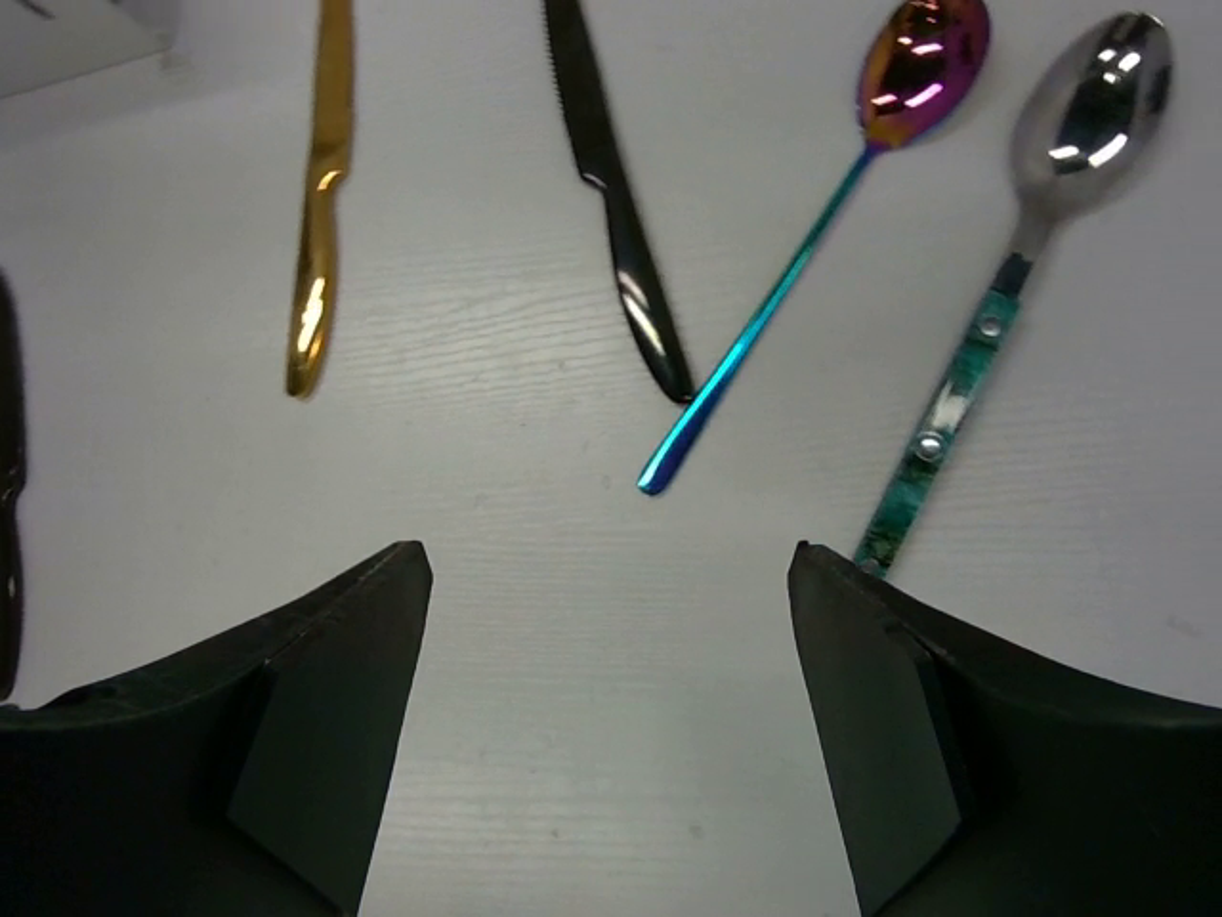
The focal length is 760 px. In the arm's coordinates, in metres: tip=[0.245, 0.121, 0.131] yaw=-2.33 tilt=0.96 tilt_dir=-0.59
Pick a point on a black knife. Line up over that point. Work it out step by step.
Black knife: at (583, 104)
Where the gripper would land: (696, 543)
Gap right in the picture ≈ -0.043 m
Gap up in the picture ≈ 0.176 m
Picture right, in the arm's axes = (cos(yaw), sin(yaw)) = (cos(-2.33), sin(-2.33)) = (-0.688, -0.725)
Picture up, in the arm's axes = (-sin(yaw), cos(yaw)) = (0.725, -0.688)
Move = gap right * picture right + gap up * picture up = -0.043 * (-0.688, -0.725) + 0.176 * (0.725, -0.688) = (0.157, -0.090) m
Goal = tip + move = (0.245, 0.121) + (0.157, -0.090) = (0.402, 0.031) m
Distance to move = sqrt(0.157^2 + (-0.090)^2) = 0.181 m
Lined up to begin with (within 0.02 m)? 0.181 >= 0.02, so no
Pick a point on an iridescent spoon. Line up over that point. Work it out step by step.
Iridescent spoon: at (927, 58)
Where the gripper would land: (696, 543)
Gap right in the picture ≈ 0.084 m
Gap up in the picture ≈ 0.164 m
Picture right, in the arm's axes = (cos(yaw), sin(yaw)) = (cos(-2.33), sin(-2.33)) = (-0.688, -0.725)
Picture up, in the arm's axes = (-sin(yaw), cos(yaw)) = (0.725, -0.688)
Move = gap right * picture right + gap up * picture up = 0.084 * (-0.688, -0.725) + 0.164 * (0.725, -0.688) = (0.061, -0.174) m
Goal = tip + move = (0.245, 0.121) + (0.061, -0.174) = (0.306, -0.053) m
Distance to move = sqrt(0.061^2 + (-0.174)^2) = 0.184 m
Lined up to begin with (within 0.02 m)? 0.184 >= 0.02, so no
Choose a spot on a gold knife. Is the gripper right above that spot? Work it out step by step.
Gold knife: at (333, 77)
Where the gripper would land: (696, 543)
Gap right in the picture ≈ -0.161 m
Gap up in the picture ≈ 0.209 m
Picture right, in the arm's axes = (cos(yaw), sin(yaw)) = (cos(-2.33), sin(-2.33)) = (-0.688, -0.725)
Picture up, in the arm's axes = (-sin(yaw), cos(yaw)) = (0.725, -0.688)
Move = gap right * picture right + gap up * picture up = -0.161 * (-0.688, -0.725) + 0.209 * (0.725, -0.688) = (0.262, -0.027) m
Goal = tip + move = (0.245, 0.121) + (0.262, -0.027) = (0.507, 0.094) m
Distance to move = sqrt(0.262^2 + (-0.027)^2) = 0.263 m
Lined up (within 0.02 m)? 0.263 >= 0.02, so no
